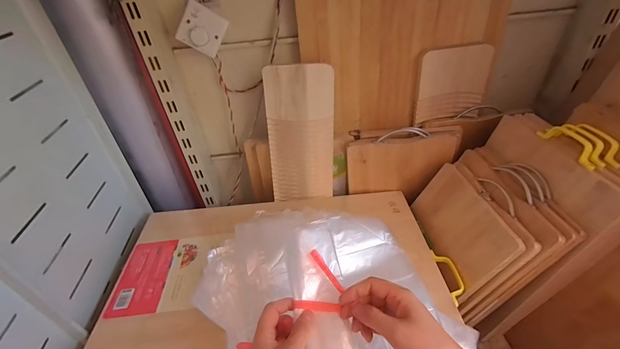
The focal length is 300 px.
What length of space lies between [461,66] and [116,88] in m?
0.793

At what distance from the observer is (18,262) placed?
0.448 meters

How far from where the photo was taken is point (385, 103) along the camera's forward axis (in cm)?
75.3

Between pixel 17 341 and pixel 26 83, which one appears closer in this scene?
pixel 17 341

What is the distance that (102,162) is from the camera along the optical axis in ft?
2.224

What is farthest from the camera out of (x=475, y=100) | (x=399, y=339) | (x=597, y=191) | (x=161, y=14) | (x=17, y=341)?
(x=475, y=100)

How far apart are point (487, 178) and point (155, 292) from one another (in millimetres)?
725

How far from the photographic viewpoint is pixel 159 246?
0.692 meters

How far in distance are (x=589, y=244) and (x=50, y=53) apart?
1014 millimetres

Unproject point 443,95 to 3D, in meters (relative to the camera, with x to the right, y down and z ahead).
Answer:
(0.333, -0.195, 0.741)

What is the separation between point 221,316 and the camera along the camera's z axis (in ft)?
1.642

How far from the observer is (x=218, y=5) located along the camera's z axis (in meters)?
0.643

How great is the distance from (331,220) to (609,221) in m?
0.442

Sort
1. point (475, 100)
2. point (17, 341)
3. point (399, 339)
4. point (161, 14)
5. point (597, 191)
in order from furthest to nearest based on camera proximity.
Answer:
point (475, 100) → point (161, 14) → point (597, 191) → point (17, 341) → point (399, 339)

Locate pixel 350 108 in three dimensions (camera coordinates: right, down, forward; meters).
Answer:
(0.104, -0.169, 0.762)

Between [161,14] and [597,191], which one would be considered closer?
[597,191]

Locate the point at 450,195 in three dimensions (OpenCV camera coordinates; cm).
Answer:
(31.9, 4.7, 67.5)

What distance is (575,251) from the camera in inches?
20.32

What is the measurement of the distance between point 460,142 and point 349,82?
298 millimetres

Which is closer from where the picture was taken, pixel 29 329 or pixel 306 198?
pixel 29 329

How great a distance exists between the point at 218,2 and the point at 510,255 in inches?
29.82

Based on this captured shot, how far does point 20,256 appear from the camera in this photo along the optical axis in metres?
0.454

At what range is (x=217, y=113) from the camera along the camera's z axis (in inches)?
32.11
